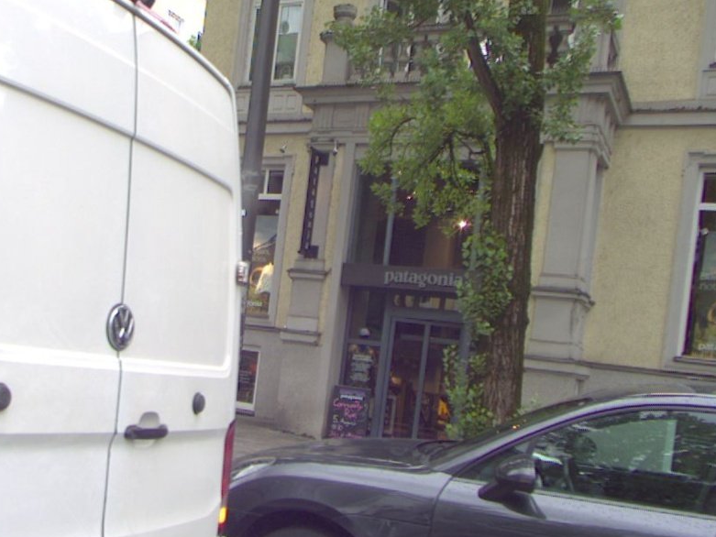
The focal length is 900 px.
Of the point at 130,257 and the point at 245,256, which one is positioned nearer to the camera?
the point at 130,257

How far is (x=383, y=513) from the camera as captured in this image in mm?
4187

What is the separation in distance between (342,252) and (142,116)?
12343 millimetres

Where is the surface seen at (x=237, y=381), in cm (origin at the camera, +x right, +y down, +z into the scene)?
(-45, 41, 340)

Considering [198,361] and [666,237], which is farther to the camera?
[666,237]

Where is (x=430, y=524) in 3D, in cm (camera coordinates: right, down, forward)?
(32, 110, 409)

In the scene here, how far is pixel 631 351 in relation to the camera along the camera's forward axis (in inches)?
593

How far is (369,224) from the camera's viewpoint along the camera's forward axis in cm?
1696

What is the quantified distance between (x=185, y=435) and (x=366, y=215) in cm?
1404

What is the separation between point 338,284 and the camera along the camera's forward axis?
15101mm

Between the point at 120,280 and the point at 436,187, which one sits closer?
the point at 120,280

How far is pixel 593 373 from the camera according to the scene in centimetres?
1510

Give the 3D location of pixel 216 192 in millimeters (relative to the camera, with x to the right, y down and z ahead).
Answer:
(-509, -263, 3255)

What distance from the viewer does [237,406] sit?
3290mm

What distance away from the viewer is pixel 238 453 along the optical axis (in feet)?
11.7

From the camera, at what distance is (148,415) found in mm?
2745

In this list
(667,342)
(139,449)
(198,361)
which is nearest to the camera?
(139,449)

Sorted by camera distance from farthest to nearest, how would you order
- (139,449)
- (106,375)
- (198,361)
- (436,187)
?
(436,187) > (198,361) > (139,449) > (106,375)

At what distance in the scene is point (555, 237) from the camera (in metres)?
14.0

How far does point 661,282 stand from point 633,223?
999 millimetres

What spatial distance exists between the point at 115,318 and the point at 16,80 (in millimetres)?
741

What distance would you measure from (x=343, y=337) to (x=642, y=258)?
4.71 metres

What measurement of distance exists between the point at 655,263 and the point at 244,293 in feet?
41.5
